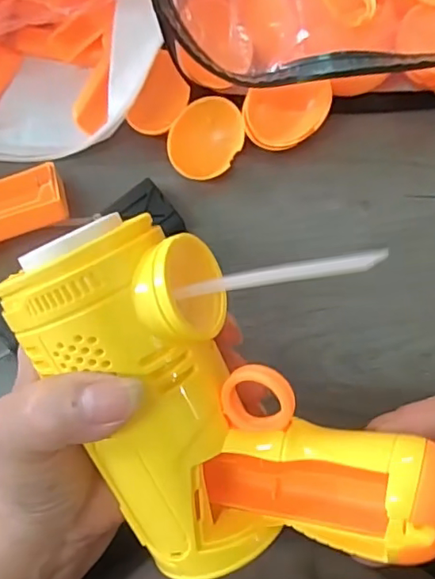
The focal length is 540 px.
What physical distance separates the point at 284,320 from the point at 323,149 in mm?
94

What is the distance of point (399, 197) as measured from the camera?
0.30 metres

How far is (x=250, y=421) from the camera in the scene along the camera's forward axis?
178 mm

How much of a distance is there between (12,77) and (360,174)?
19.9 cm

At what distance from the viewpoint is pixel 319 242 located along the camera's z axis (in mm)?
299

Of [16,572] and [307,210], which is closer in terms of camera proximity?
[16,572]

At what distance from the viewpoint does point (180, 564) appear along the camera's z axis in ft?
0.59

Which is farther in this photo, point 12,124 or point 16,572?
point 12,124

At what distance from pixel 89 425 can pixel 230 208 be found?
0.18 m

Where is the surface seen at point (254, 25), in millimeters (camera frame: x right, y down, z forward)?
(18, -119, 275)

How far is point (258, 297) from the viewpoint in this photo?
29.5 cm

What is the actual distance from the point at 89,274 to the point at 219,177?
0.16 m

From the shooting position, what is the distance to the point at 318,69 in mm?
258

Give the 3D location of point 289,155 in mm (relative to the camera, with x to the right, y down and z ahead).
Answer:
(39, -69, 304)

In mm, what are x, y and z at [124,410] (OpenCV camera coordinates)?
(-27, 35, 151)

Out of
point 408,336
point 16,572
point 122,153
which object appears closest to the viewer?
point 16,572

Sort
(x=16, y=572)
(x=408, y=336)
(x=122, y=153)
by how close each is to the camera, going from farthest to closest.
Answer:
(x=122, y=153), (x=408, y=336), (x=16, y=572)

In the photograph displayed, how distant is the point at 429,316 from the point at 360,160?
0.09m

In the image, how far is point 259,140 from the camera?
0.30 meters

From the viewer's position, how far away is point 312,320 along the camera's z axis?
0.957 ft

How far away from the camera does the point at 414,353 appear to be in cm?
27.9
